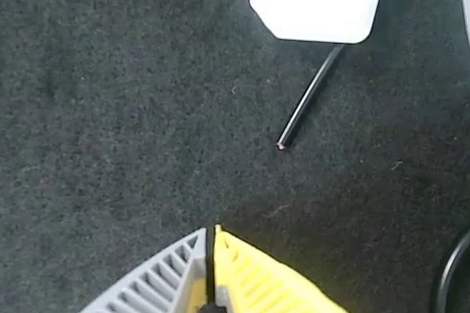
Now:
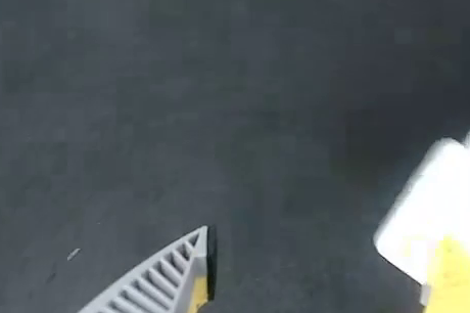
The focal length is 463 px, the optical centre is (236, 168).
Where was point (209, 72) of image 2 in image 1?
out of view
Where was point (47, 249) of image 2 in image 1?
out of view
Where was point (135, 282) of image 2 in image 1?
on the gripper
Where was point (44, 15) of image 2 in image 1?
out of view
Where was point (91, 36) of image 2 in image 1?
out of view
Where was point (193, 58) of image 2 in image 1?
out of view
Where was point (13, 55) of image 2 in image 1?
out of view
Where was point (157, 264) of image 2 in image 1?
on the gripper
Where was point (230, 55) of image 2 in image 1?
out of view
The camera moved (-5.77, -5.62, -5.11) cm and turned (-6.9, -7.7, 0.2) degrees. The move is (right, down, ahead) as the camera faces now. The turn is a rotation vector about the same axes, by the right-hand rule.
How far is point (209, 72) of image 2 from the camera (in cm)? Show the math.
Match in image 1: out of view, so can't triangulate
Depth by eye ≈ 19.5 cm
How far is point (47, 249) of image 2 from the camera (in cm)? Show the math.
Match in image 1: out of view, so can't triangulate
Depth by eye ≈ 21.4 cm
